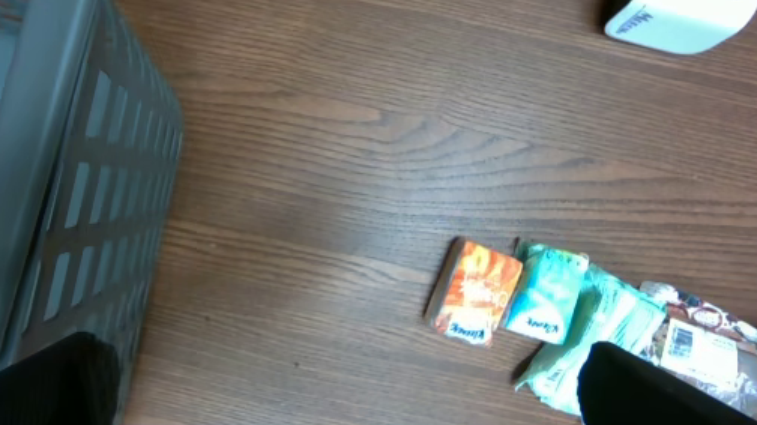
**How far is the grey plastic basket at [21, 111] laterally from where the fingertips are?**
Left by 3.0 inches.

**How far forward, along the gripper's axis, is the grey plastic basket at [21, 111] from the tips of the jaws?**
1.6 inches.

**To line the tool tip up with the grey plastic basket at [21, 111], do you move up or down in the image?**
Up.

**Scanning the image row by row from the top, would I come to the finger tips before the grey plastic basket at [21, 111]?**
No.

